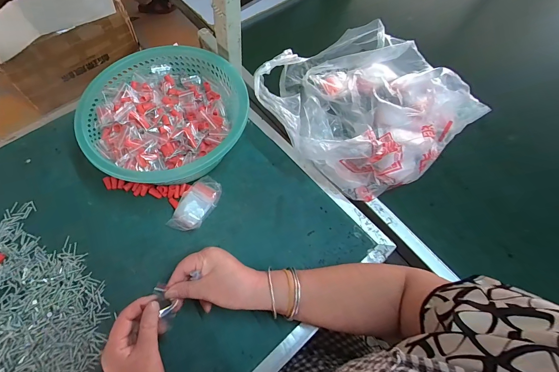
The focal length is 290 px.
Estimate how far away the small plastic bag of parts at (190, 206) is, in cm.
47.2
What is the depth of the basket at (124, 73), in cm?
51.9
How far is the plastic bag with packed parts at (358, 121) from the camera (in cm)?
52.0
